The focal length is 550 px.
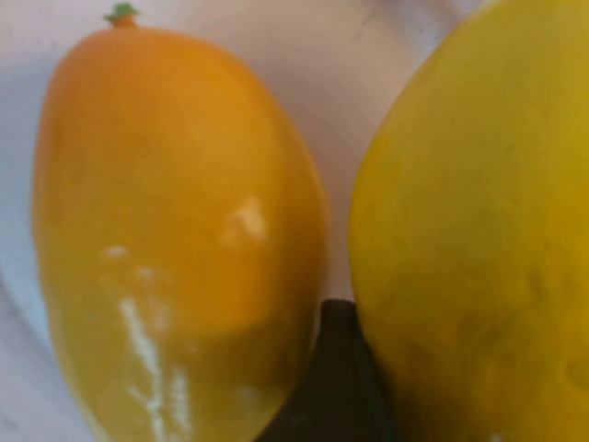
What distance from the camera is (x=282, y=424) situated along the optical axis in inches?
2.73

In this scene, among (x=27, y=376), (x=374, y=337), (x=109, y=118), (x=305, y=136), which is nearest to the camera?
(x=374, y=337)

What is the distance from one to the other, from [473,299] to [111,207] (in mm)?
71

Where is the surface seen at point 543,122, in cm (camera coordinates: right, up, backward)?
(3.2, 1.4, -7.1)

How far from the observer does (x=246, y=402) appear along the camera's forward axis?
4.37 inches

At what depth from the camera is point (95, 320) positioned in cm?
11.1

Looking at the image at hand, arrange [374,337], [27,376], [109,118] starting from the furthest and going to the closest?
[27,376] > [109,118] > [374,337]

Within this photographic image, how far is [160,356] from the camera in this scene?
10.8 centimetres

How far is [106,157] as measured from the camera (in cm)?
11.3

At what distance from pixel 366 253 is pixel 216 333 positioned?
0.115ft

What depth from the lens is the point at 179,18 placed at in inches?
5.92

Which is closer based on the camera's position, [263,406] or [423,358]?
[423,358]

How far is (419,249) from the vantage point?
0.08 meters

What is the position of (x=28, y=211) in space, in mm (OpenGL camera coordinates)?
(-79, 5, -169)

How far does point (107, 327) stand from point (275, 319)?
1.31 inches

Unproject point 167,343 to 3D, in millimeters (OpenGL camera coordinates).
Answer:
(-24, -22, -107)

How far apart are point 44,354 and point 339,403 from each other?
141 mm

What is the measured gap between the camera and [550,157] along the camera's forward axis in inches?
2.76

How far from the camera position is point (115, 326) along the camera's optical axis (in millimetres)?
109

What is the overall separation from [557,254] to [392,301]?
26 mm

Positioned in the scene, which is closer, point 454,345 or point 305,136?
point 454,345

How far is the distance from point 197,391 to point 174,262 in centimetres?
2.6

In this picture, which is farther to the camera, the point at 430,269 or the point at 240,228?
the point at 240,228
